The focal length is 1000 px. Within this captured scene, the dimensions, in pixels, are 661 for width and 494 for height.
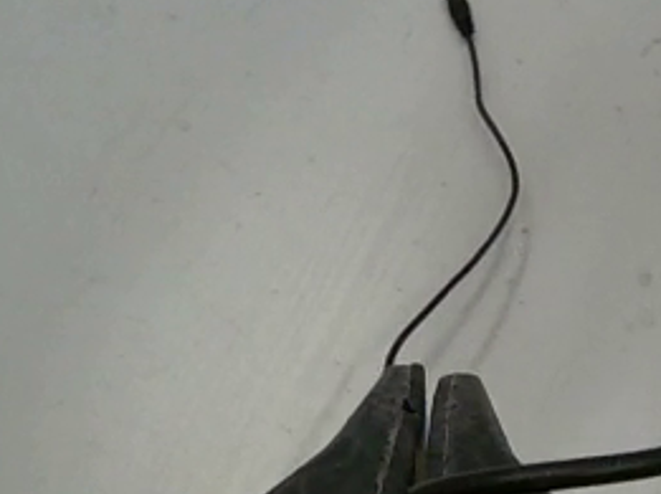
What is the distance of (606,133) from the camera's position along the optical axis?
1.256 ft

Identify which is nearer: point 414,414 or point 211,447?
point 414,414

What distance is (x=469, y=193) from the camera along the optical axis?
0.37m

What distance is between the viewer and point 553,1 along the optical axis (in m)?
0.41

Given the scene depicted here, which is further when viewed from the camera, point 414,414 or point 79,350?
point 79,350

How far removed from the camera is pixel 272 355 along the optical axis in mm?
350

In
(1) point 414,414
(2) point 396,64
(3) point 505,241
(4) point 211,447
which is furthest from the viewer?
(2) point 396,64

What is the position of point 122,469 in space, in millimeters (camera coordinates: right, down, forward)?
(-67, 73, 336)

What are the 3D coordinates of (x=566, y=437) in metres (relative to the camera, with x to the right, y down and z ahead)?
(0.082, 0.067, 0.339)

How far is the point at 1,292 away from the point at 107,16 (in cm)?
11.5

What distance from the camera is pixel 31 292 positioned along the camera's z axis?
358 millimetres

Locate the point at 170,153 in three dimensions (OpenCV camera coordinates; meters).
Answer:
(-0.057, -0.034, 0.378)

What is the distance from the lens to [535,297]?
0.36 m

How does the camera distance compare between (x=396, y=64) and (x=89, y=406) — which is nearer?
(x=89, y=406)

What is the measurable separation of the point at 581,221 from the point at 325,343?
0.351 feet

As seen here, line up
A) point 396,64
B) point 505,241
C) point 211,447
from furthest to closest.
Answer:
point 396,64, point 505,241, point 211,447

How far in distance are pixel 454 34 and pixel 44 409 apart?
20.8 centimetres

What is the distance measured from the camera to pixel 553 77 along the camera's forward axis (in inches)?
15.42

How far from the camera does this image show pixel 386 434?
0.372 ft

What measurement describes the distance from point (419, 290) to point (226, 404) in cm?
7.8

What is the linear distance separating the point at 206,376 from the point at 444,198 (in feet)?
0.35

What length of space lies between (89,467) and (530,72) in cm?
22.0

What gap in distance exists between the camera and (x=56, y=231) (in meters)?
0.37
